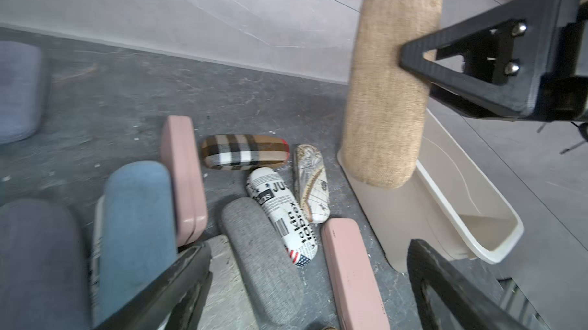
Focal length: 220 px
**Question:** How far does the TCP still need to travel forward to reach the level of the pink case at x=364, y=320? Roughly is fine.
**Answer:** 0.10 m.

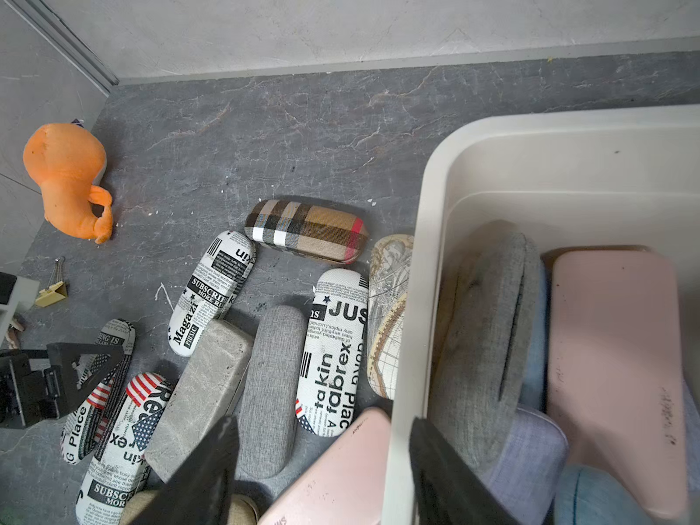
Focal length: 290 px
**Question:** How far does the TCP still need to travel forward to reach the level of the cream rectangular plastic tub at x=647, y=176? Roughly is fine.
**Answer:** 0.11 m.

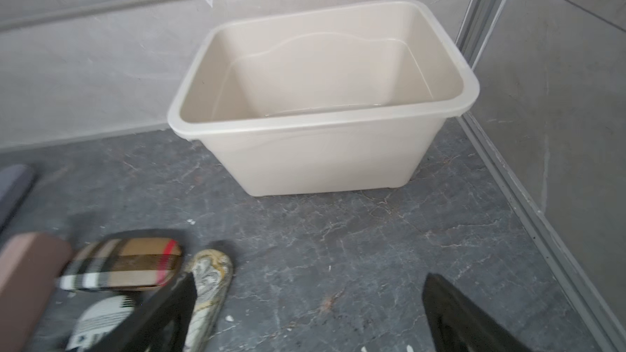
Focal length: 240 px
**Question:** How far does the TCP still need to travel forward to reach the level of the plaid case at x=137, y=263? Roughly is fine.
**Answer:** 0.14 m.

